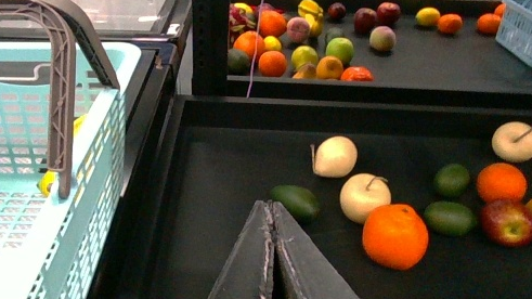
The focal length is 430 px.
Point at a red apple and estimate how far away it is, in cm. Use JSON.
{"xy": [507, 222], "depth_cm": 68.5}
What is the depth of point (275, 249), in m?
0.083
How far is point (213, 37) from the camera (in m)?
0.914
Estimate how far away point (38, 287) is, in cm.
28.6
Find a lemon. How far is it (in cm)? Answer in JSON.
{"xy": [428, 16], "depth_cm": 158.2}
